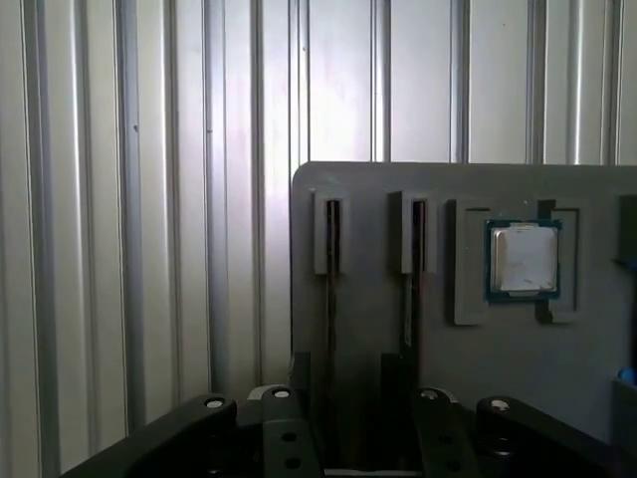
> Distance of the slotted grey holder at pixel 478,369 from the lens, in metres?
About 0.189 metres.
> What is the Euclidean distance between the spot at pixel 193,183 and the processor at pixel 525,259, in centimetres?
About 15.6 centimetres.
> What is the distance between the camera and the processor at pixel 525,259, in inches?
About 7.0 inches.
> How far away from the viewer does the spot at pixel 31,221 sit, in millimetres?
About 180 millimetres.
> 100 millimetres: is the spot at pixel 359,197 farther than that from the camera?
Yes.
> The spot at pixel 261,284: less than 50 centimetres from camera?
Yes.
